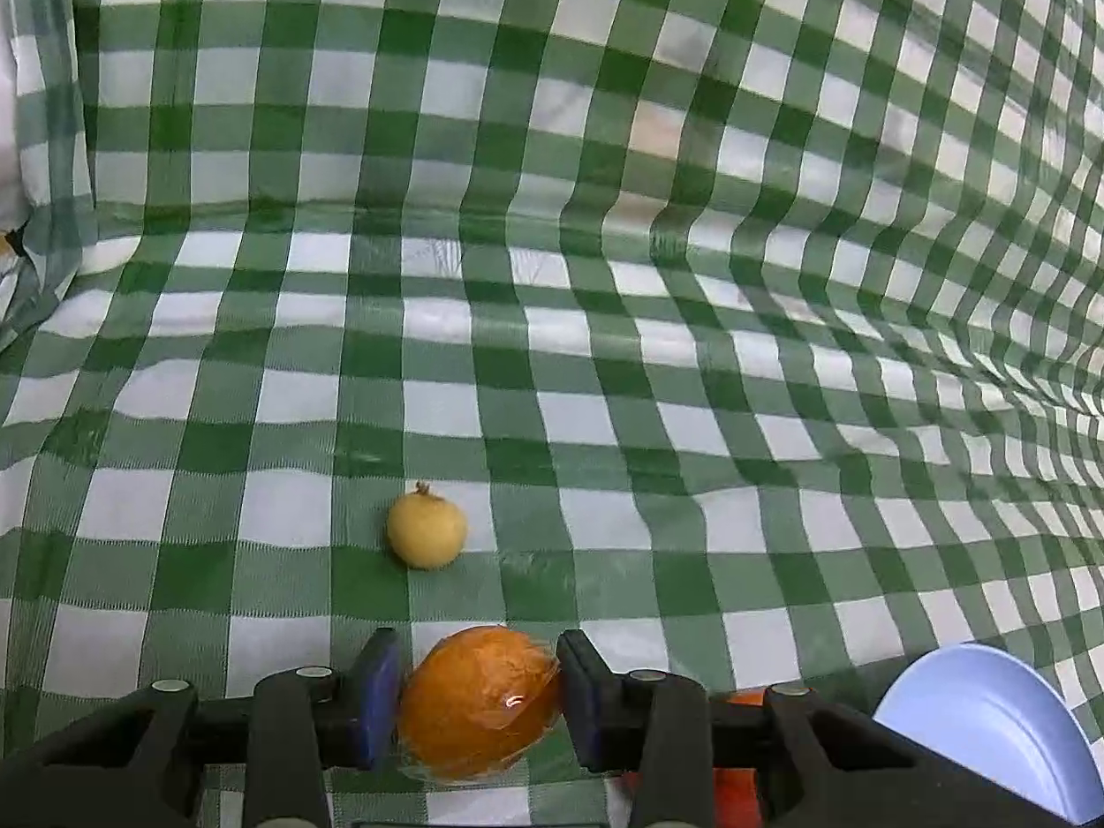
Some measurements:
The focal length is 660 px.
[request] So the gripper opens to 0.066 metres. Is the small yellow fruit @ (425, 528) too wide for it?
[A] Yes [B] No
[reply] [B]
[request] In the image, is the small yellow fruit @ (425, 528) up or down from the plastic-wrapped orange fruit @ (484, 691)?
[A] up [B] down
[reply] [A]
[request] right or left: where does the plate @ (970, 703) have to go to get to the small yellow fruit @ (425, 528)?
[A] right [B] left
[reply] [B]
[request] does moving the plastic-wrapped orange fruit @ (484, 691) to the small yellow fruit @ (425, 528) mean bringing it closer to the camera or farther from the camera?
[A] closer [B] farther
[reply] [B]
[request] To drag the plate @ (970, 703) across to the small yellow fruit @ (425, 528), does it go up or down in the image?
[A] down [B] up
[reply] [B]
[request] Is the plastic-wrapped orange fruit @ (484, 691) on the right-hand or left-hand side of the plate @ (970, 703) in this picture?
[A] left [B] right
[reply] [A]
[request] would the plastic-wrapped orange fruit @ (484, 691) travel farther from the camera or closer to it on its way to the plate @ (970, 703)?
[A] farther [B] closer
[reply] [A]
